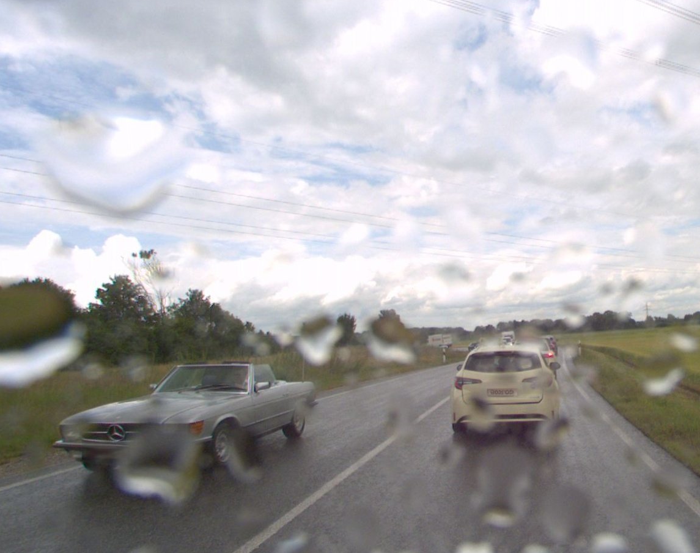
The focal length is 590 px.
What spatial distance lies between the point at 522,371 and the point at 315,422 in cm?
401

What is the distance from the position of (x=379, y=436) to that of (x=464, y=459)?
66.8 inches

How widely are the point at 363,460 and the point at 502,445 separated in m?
2.03

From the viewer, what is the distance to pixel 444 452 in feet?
27.7

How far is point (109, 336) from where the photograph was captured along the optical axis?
80.6 m

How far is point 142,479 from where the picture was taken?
7.69m

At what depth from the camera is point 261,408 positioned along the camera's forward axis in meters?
8.70

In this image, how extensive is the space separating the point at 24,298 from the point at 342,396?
71.1m

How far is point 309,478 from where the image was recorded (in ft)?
22.9

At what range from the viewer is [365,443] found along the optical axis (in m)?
9.03

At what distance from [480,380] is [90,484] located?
494 cm

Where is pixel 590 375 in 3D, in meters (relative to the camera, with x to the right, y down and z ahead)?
(8.93, 3.56, 20.38)

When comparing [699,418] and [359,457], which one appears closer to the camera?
[359,457]

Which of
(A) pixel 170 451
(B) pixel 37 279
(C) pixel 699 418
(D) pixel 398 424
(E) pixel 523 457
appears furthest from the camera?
(B) pixel 37 279

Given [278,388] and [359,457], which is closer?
[359,457]

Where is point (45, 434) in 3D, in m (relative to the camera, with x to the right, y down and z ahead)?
(-5.49, 3.02, 12.82)

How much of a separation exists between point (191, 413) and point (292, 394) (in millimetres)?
1983

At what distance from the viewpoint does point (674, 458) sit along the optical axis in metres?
6.39

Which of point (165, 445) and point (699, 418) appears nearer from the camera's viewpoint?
point (165, 445)

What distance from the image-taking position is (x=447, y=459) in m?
7.30

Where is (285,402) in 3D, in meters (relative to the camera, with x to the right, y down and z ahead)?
(-0.87, 1.90, 9.38)

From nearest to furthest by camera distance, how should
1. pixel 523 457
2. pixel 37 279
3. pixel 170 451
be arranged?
1. pixel 523 457
2. pixel 170 451
3. pixel 37 279

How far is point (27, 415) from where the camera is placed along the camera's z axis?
51.8 feet
